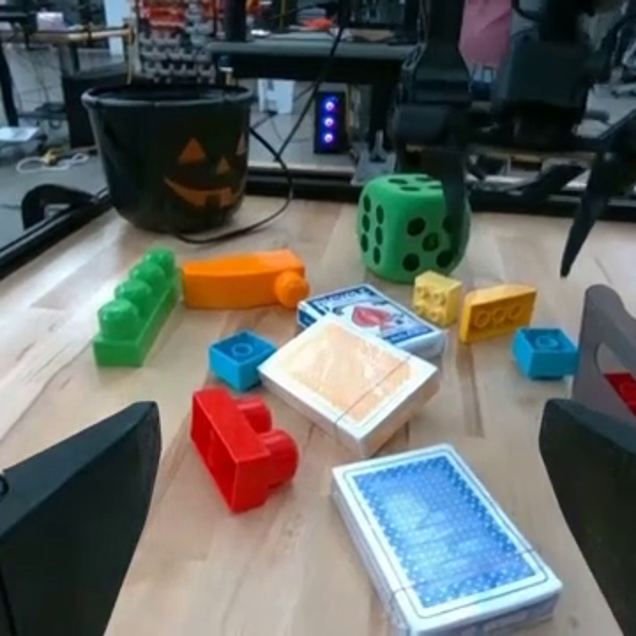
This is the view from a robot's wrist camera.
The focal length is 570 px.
Query: sideways offset the orange block at <241, 281> vs gripper
a) right 62 millimetres
b) left 62 millimetres
Result: b) left 62 millimetres
Query: sideways offset the green block at <407, 228> vs gripper
a) right 77 millimetres
b) left 77 millimetres
Result: a) right 77 millimetres
Query: sideways offset the blue block at <237, 354> vs gripper
a) right 54 millimetres
b) left 54 millimetres
Result: b) left 54 millimetres
Query: sideways offset the red block at <249, 453> vs gripper
a) left 37 millimetres
b) right 37 millimetres
Result: a) left 37 millimetres
Query: How far must you still advance to be level with the blue block at <237, 354>?
a) 498 millimetres
b) 245 millimetres
Result: b) 245 millimetres
Query: How far does the arm still need to advance before the fingertips are even with the red block at <249, 453>?
a) 246 millimetres
b) 144 millimetres
Result: b) 144 millimetres
Query: How far forward must the end effector still travel before its fingertips draw even with the orange block at <241, 281>?
a) 351 millimetres
b) 216 millimetres
Result: a) 351 millimetres
Query: Quick check: fingertips to the green block at <407, 228>, along the approach axis, how far?
a) 98 millimetres
b) 197 millimetres
c) 395 millimetres
Result: c) 395 millimetres
